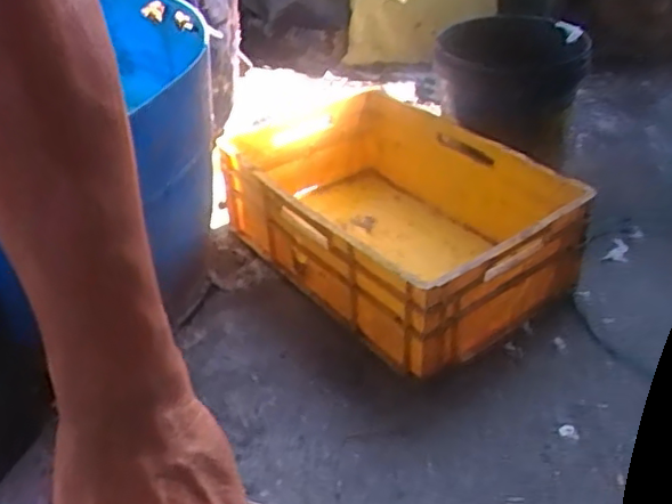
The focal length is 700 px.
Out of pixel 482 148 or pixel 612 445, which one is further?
pixel 482 148

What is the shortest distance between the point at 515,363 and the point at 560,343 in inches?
3.32

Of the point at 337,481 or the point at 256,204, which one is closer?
the point at 337,481

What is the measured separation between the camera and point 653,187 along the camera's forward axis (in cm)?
140.2

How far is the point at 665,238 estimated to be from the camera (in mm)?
1306

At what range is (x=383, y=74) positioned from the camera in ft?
6.652

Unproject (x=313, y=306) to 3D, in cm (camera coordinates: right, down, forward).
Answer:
(-4.1, 9.8, 126.7)

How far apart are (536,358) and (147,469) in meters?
0.857

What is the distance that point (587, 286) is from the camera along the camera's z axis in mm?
1228

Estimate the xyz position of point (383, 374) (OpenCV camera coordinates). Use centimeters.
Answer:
(7.5, 19.3, 110.7)

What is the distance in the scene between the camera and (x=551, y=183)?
113.9cm

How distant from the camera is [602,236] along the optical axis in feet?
4.360

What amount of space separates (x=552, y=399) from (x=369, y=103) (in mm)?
735

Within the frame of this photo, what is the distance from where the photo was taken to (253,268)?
1.360m

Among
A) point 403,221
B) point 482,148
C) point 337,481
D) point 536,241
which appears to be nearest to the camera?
point 337,481

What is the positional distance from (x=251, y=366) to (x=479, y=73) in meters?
0.668

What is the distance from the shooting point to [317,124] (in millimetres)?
1461

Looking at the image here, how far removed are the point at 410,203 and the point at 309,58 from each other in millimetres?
868

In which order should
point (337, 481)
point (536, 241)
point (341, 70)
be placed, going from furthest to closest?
point (341, 70) > point (536, 241) > point (337, 481)

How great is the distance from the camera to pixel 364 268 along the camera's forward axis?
1055 mm

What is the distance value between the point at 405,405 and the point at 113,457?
0.763 meters

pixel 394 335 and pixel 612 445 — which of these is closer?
pixel 612 445

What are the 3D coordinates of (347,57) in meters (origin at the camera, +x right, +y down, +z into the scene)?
(0.033, -0.562, 2.032)
